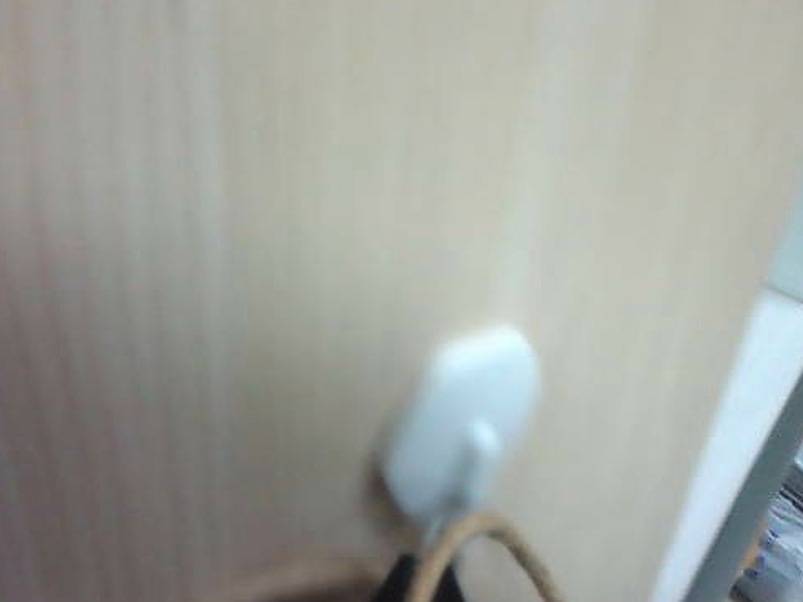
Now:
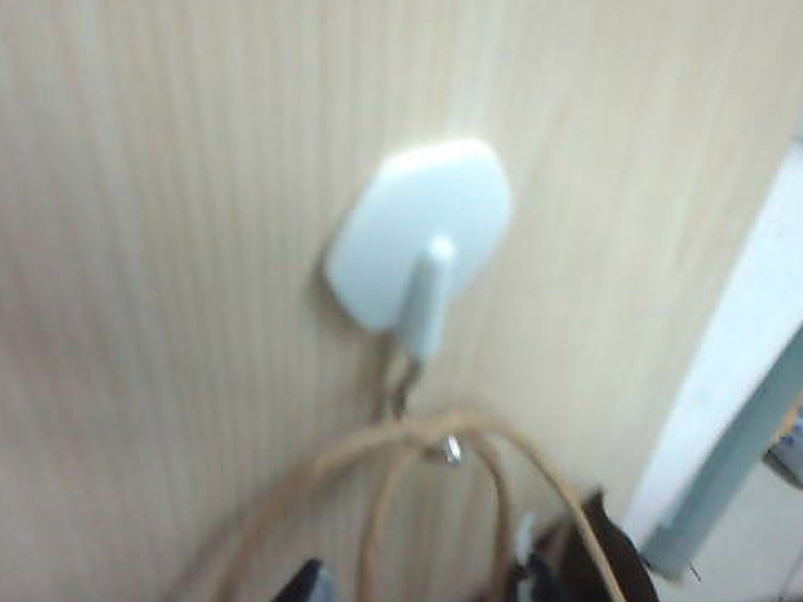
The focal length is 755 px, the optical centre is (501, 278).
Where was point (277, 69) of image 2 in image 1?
[357, 287]
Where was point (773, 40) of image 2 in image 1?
[742, 215]
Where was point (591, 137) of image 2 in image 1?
[600, 313]
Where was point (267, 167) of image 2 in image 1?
[339, 372]
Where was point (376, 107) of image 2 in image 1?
[431, 309]
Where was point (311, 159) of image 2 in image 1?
[375, 360]
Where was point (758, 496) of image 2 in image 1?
out of view
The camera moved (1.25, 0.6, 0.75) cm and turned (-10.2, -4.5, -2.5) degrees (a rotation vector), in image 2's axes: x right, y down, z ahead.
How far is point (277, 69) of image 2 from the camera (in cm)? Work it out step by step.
In image 1: (357, 287)
Lens distortion: small
With the camera's turn undone = (357, 287) rotated by (10.2, 4.5, 2.5) degrees = (419, 147)
Parallax in x = 419 - 277 = 142 px
Pixels from centre = 419 - 501 = -82 px
Depth = (focal length * move right - pixels from centre * move ahead) / parallax = (755 * 1.25 - (-82) * 0.75) / 142 = (943.75 - (-61.5)) / 142 = 1005.25 / 142 = 7.1 cm
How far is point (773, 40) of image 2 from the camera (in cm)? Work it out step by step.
In image 1: (742, 215)
Lens distortion: small
With the camera's turn undone = (742, 215) rotated by (10.2, 4.5, 2.5) degrees = (824, 85)
Parallax in x = 824 - 773 = 51 px
Pixels from centre = 824 - 501 = 323 px
Depth = (focal length * move right - pixels from centre * move ahead) / parallax = (755 * 1.25 - 323 * 0.75) / 51 = (943.75 - 242.25) / 51 = 701.5 / 51 = 13.8 cm
